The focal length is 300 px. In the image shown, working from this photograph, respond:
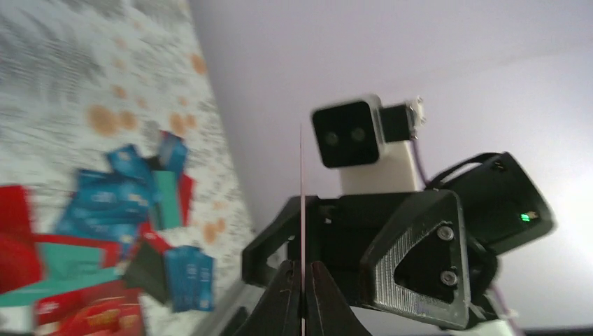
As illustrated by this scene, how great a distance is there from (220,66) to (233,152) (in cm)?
20.7

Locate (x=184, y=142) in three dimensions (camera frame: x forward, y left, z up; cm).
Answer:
(51.6, 19.4, 4.2)

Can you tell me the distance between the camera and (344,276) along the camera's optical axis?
0.186m

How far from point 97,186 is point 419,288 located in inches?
13.82

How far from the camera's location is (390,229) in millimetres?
124

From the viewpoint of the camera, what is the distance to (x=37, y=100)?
1.003 feet

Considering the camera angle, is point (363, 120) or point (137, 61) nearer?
point (363, 120)

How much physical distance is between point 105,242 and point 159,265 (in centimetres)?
8.9

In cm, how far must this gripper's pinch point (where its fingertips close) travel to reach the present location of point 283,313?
3.3

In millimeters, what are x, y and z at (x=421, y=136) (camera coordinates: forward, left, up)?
(634, -259, 63)

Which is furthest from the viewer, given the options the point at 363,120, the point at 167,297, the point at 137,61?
the point at 137,61

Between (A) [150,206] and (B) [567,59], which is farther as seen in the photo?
(B) [567,59]

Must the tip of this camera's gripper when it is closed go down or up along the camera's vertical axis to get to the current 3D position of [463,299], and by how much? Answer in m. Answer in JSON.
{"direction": "down", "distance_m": 0.028}

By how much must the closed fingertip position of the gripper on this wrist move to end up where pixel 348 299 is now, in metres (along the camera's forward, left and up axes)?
(0.086, -0.029, -0.045)

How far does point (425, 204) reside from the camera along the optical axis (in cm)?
14.1

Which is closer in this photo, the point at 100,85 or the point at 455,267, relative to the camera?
the point at 455,267

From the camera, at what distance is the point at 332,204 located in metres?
0.206

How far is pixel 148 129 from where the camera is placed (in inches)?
17.57

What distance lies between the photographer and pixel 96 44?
0.388 m

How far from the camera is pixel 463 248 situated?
0.149 m

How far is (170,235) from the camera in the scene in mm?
438

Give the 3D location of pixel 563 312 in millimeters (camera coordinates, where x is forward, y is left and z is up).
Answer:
(637, -565, -308)

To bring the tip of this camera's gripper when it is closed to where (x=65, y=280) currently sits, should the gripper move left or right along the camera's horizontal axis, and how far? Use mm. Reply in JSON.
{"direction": "left", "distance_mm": 227}

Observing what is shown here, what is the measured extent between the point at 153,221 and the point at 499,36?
67.9cm

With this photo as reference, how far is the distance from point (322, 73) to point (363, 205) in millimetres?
524

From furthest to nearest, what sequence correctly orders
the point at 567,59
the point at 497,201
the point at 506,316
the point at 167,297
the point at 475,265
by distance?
the point at 567,59
the point at 167,297
the point at 506,316
the point at 475,265
the point at 497,201

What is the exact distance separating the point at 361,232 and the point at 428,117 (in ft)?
1.689
